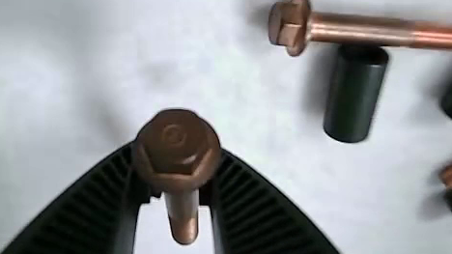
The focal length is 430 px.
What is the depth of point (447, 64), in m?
0.167
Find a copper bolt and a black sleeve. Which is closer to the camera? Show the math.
Copper bolt: at (177, 141), depth: about 10.4 cm
Black sleeve: at (355, 92), depth: about 15.4 cm
Comparison: 10.4 < 15.4
Closer: copper bolt
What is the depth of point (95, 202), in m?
0.101
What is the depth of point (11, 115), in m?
0.174
